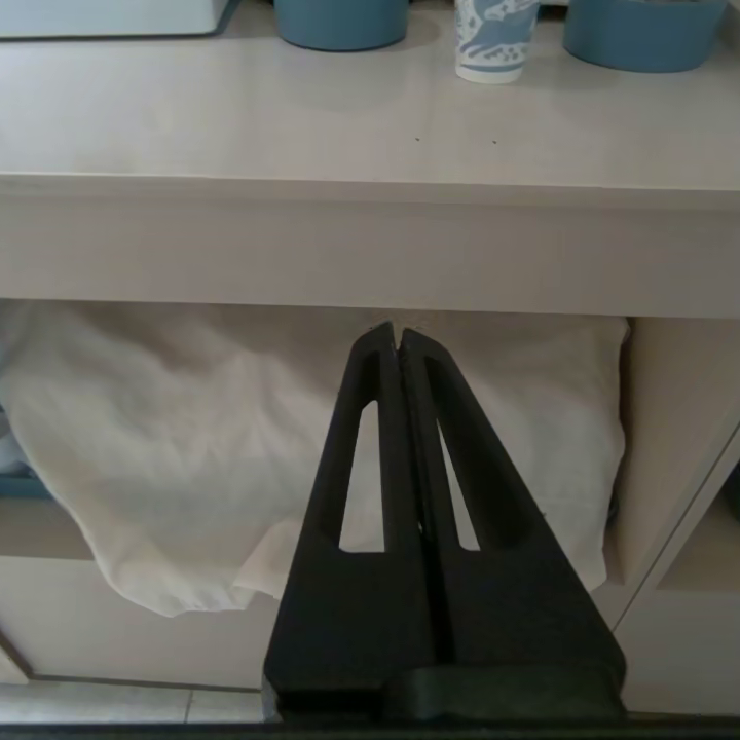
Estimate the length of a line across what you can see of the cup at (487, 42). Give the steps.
Real size ≈ 5.4 cm
Edges: (456, 42), (530, 42)
Apparent size = 530 - 456 = 74 px
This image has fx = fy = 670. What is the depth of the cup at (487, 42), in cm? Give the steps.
Distance from the camera = focal length · real size / apparent size = 670 · 5.4 / 74 = 48.9 cm
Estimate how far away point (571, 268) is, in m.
0.444
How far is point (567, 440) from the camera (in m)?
0.713
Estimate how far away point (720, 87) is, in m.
0.503
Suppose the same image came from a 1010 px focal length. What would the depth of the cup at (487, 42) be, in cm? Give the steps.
Distance from the camera = focal length · real size / apparent size = 1010 · 5.4 / 74 = 73.7 cm
